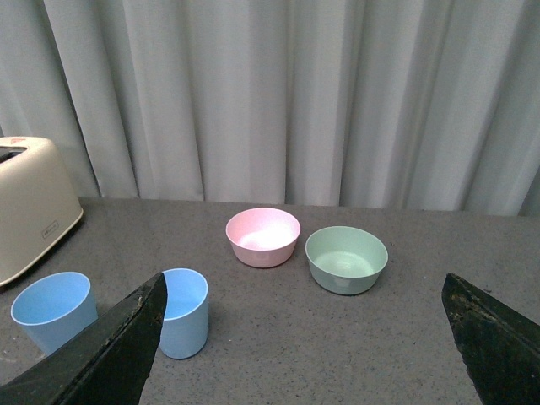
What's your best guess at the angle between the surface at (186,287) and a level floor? 83 deg.
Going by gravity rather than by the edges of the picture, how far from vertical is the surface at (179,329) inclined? 7 deg.
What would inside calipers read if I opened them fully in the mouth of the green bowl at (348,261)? 11.3 centimetres.
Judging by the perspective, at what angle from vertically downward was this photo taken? 60 deg.
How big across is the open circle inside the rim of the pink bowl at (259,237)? 11.5 centimetres.
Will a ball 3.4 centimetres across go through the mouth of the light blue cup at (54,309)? Yes.
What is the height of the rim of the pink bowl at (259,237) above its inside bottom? 4.4 centimetres.
